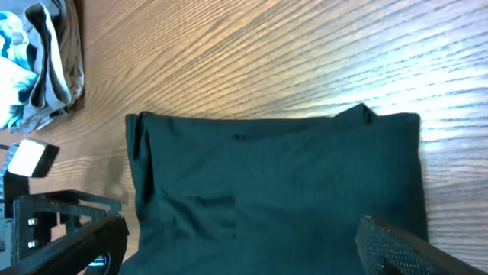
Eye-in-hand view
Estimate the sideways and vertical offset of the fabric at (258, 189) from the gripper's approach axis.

Move 15 mm to the right and 70 mm down.

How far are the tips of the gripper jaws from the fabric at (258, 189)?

138 mm away.

